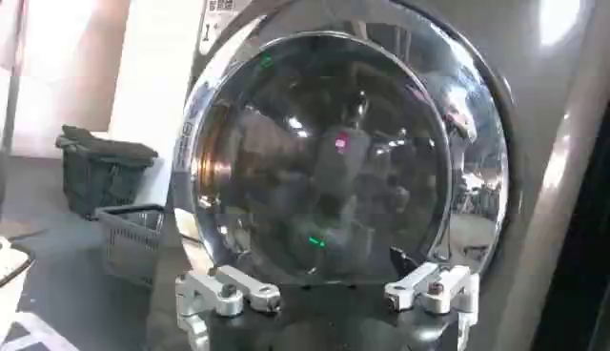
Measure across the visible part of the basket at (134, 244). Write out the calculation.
Physical size ≈ 29.1 cm
Opposite edges: (130, 206), (130, 280)
Apparent size = 280 - 206 = 74 px
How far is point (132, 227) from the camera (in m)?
1.085
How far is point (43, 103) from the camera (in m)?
2.694
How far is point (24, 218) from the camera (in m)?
1.443
